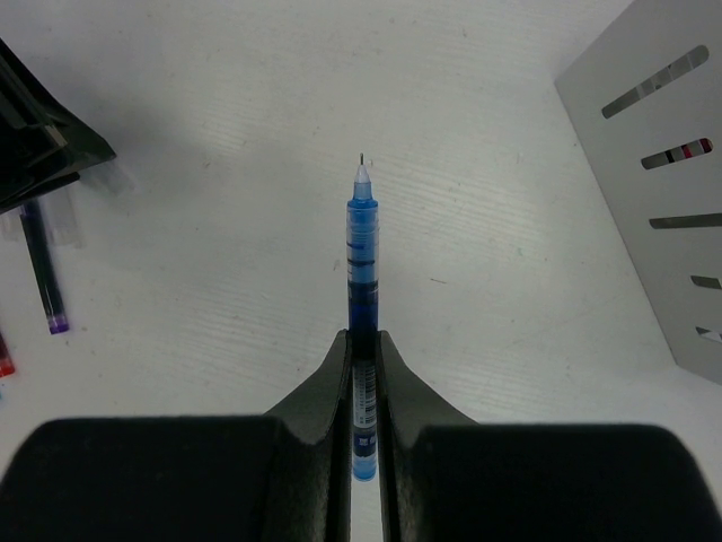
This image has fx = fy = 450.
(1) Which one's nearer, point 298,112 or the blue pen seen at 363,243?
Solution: the blue pen seen at 363,243
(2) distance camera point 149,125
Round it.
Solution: approx. 27 cm
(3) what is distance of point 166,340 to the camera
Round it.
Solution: approx. 28 cm
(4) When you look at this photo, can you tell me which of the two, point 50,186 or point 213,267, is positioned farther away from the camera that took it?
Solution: point 213,267
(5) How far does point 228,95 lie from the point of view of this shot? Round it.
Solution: approx. 27 cm
